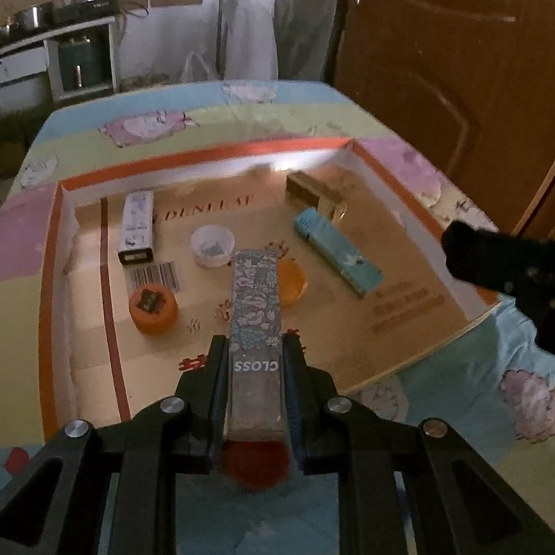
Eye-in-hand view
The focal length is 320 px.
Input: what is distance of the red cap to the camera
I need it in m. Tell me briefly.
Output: 0.134 meters from the camera.
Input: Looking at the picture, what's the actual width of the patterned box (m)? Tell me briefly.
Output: About 0.019 meters across.
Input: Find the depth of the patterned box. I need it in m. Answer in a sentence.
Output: The depth is 0.125 meters.
